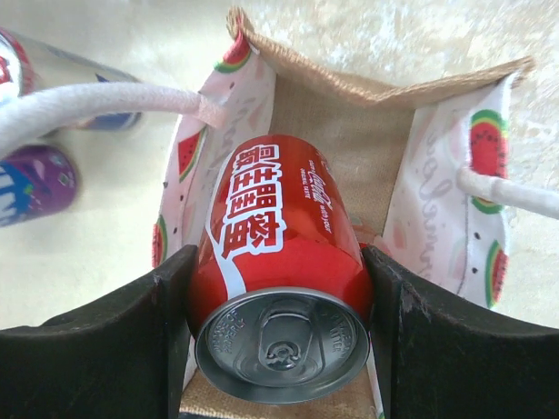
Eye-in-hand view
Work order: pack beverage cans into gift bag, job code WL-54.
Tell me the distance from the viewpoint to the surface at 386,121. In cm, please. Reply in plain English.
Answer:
Roughly 29.3 cm.
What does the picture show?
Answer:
A gripper holds a drink can over an open paper bag with a watermelon pattern, with other cans standing nearby.
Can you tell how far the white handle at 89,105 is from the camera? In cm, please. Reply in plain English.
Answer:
10.9 cm, roughly.
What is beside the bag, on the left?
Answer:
Other drink cans.
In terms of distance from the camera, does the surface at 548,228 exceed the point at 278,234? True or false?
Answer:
true
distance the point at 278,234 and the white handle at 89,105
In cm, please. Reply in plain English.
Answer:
Roughly 7.0 cm.
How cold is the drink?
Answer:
Can't tell from a photo.
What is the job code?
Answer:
WL-54
